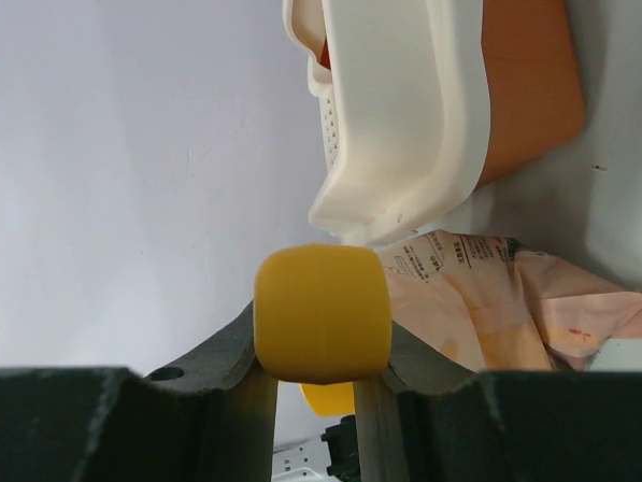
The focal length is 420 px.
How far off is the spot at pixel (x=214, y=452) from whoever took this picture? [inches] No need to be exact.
2 in
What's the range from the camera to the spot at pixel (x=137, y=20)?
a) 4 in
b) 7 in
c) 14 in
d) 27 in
d) 27 in
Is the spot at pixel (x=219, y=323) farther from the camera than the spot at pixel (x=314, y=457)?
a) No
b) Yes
b) Yes
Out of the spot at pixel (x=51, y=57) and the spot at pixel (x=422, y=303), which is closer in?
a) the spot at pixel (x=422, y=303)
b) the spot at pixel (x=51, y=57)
a) the spot at pixel (x=422, y=303)
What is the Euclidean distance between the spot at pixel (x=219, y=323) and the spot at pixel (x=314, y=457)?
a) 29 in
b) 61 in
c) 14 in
c) 14 in
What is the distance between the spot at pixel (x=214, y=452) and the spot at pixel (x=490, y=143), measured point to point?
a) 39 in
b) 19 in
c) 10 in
c) 10 in
